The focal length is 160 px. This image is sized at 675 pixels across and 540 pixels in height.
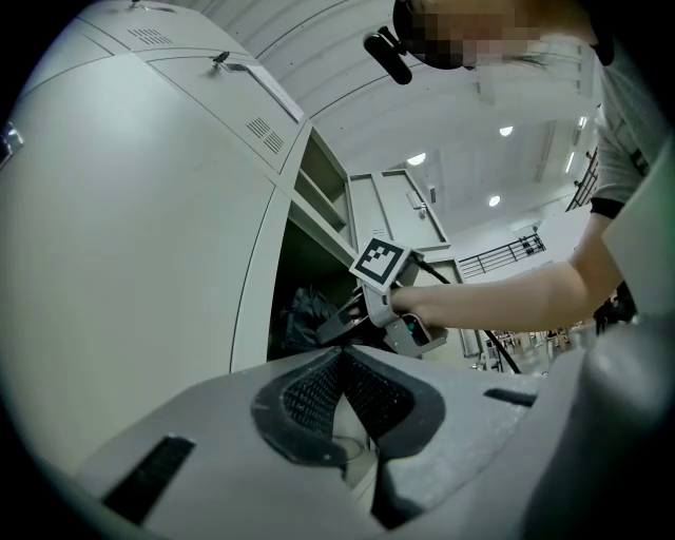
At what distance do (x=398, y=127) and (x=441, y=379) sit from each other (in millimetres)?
1832

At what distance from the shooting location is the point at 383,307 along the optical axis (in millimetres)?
175

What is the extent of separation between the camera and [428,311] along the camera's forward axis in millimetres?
174

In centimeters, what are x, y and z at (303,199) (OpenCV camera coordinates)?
(-5.9, -11.5, 24.8)

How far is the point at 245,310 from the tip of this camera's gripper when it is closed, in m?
0.085

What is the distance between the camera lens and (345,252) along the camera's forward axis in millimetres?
342

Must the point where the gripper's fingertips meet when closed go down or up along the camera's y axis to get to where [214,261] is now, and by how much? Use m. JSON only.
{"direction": "up", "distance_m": 0.059}

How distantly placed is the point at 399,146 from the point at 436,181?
11.488ft

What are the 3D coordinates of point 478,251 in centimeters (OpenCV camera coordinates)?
(495.4, -62.1, 459.9)

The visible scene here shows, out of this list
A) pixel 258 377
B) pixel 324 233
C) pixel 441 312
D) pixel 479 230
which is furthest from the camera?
pixel 479 230

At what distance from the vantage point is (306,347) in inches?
9.28

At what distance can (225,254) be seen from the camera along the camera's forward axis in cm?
11.2

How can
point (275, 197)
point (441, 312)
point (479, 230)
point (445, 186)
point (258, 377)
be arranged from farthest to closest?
1. point (479, 230)
2. point (445, 186)
3. point (275, 197)
4. point (441, 312)
5. point (258, 377)

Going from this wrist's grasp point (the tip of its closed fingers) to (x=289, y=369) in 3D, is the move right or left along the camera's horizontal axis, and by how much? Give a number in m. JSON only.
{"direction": "left", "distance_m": 0.033}

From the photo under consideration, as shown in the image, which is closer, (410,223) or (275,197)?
(275,197)

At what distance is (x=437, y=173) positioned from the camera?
3.505 meters

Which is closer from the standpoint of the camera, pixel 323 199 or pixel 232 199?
pixel 232 199

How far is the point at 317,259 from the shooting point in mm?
376

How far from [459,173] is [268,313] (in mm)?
5357

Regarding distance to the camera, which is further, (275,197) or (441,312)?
(275,197)

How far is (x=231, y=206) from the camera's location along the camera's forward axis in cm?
12.7

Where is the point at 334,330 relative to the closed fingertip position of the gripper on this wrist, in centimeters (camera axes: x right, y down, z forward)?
(-1.4, 3.4, 10.6)

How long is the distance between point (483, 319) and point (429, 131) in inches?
70.57

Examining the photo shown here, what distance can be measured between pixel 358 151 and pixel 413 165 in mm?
3029

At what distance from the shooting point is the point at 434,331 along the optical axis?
0.583 ft

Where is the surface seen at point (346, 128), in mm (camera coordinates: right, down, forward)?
(71, -1337, 1219)

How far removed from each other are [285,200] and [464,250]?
21.666ft
